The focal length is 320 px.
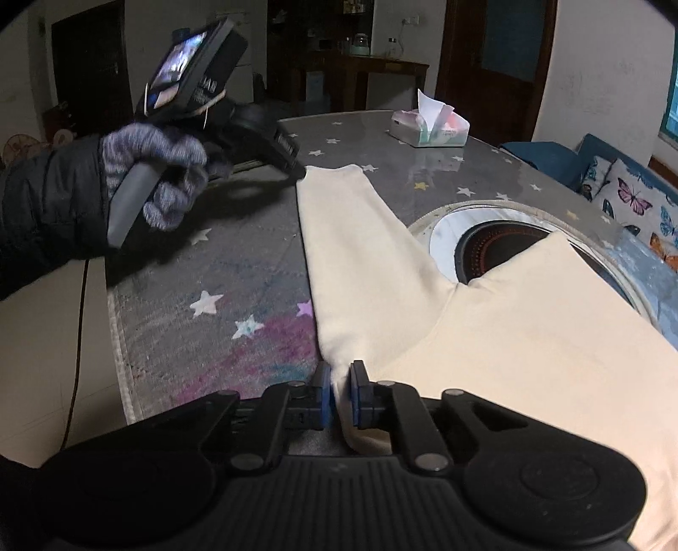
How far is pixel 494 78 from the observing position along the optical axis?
1715 millimetres

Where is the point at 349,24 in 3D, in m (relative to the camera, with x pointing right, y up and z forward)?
(0.102, 2.875, 2.425)

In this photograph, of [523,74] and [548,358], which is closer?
[548,358]

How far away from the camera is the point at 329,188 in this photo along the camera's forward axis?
0.331 metres

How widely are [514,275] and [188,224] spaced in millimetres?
318

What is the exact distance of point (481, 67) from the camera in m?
1.802

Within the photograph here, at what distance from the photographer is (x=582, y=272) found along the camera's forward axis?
0.266m

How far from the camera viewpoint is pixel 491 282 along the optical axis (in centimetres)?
24.5

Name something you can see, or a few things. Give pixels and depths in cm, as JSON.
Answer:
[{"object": "tissue box", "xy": [429, 126], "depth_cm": 46.2}, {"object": "cream garment", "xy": [530, 339], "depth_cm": 20.4}, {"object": "round built-in hob", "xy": [500, 250], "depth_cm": 29.3}, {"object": "grey star-patterned table cover", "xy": [237, 254], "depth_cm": 25.6}]

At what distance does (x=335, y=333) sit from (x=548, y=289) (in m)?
0.204

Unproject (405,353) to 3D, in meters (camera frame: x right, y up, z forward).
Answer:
(0.038, -0.034, 0.177)

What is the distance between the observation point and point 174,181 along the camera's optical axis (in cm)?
20.4

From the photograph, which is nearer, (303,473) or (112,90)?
(303,473)

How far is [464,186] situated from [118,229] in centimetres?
40.2

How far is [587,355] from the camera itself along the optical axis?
192 millimetres

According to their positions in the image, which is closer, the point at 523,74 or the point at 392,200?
the point at 392,200

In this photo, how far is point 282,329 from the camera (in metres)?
0.203

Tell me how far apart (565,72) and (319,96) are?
132.05 inches
